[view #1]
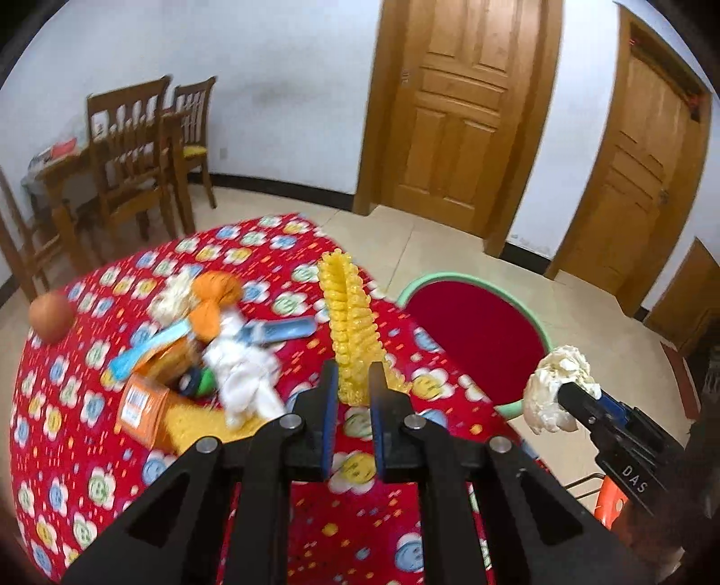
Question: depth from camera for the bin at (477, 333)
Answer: 1.5ft.

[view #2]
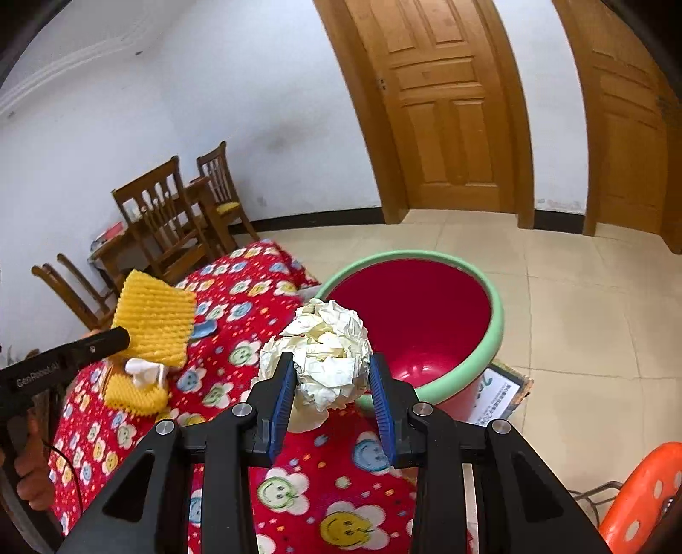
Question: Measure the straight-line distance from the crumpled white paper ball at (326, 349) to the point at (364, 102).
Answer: 5.2ft.

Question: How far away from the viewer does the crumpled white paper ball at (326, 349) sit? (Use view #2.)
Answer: 0.4ft.

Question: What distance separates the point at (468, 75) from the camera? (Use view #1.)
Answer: 3.7ft.

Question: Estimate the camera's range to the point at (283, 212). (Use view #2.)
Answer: 7.1ft.

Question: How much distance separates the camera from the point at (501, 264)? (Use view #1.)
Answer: 5.0ft.

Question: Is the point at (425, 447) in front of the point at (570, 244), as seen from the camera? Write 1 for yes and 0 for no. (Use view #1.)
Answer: 1

